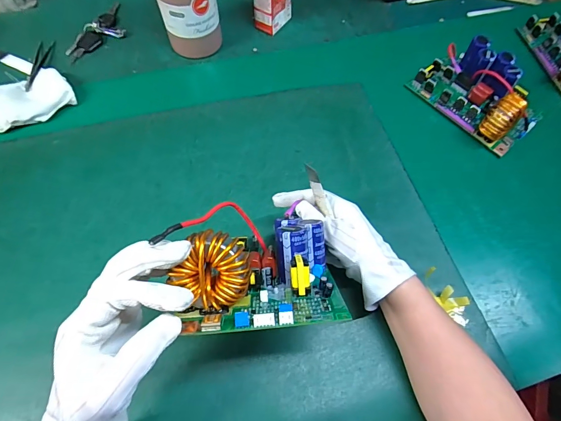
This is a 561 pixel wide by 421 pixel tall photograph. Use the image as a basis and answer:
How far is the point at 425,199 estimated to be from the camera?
1.562 ft

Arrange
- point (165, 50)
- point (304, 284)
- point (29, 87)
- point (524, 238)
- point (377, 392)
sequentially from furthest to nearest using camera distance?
point (165, 50) → point (29, 87) → point (524, 238) → point (377, 392) → point (304, 284)

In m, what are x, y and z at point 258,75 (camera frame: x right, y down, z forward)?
(-0.035, -0.231, 0.593)

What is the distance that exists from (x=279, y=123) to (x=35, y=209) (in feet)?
1.15

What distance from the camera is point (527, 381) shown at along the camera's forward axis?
1.185ft

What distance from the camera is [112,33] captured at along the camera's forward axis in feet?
2.02

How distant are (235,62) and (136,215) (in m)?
0.32

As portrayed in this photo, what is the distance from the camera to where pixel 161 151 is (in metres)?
0.51

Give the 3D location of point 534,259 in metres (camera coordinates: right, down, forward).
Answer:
(0.340, 0.065, 0.432)

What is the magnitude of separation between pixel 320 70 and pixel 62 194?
1.431 ft

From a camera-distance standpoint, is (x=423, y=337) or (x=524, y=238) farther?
(x=524, y=238)

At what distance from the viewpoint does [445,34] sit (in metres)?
0.62

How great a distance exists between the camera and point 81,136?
0.53 metres

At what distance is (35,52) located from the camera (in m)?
0.60

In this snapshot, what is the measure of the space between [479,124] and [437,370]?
378mm

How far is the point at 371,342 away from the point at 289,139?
0.31 m

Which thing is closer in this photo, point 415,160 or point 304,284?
point 304,284

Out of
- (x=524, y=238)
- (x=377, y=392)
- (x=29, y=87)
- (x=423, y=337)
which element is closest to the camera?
(x=423, y=337)

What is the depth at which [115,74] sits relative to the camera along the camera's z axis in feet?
1.91

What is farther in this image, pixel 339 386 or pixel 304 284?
pixel 339 386

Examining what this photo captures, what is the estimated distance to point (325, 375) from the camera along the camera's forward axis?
370mm

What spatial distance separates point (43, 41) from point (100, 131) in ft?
0.75

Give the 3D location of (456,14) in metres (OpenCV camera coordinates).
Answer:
(0.343, -0.379, 0.649)
